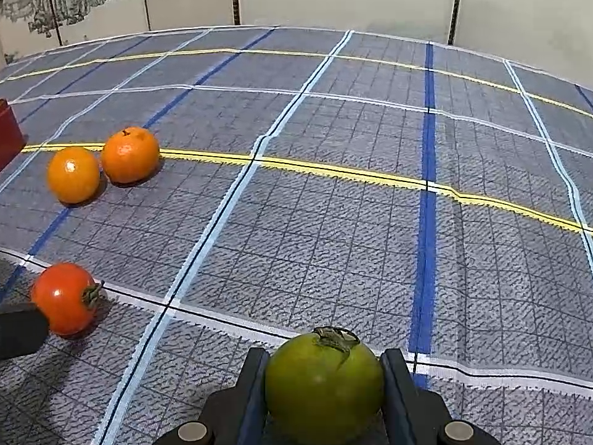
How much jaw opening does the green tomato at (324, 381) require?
About 0.034 m, judging by the image.
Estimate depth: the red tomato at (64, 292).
0.126 m, roughly.
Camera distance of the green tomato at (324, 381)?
0.097 m.
